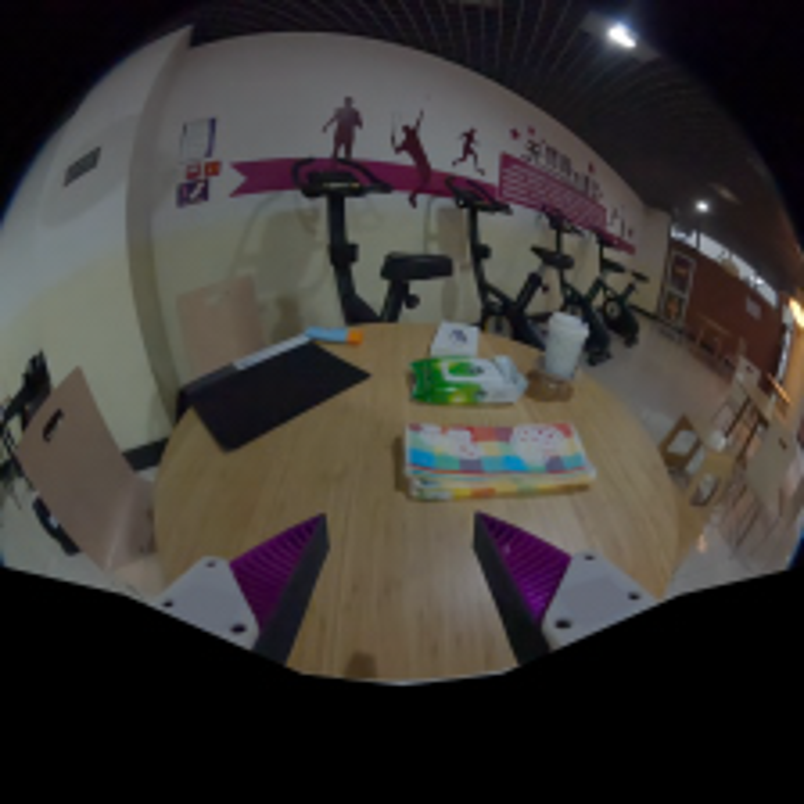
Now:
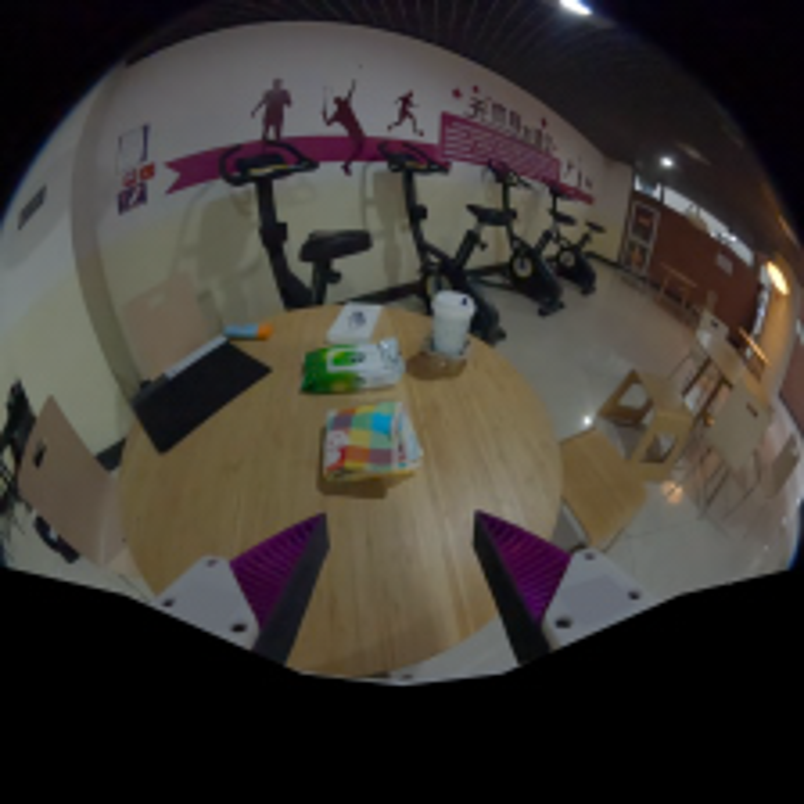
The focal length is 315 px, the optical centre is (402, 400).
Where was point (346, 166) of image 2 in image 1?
[412, 198]
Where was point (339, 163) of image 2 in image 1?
[405, 193]
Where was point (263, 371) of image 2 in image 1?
[361, 375]
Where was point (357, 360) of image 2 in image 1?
[475, 372]
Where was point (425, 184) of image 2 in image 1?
[486, 224]
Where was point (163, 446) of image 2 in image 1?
[229, 444]
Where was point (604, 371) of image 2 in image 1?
[650, 420]
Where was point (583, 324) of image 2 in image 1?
[628, 375]
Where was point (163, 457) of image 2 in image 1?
[228, 456]
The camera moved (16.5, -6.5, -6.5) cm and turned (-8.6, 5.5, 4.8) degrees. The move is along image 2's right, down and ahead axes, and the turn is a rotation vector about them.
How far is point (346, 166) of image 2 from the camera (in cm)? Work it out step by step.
Match in image 1: (412, 198)
Lens distortion: too large to triangulate
Estimated depth ≈ 177.3 cm
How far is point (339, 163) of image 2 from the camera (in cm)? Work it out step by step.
Match in image 1: (405, 193)
Lens distortion: too large to triangulate
Estimated depth ≈ 172.5 cm
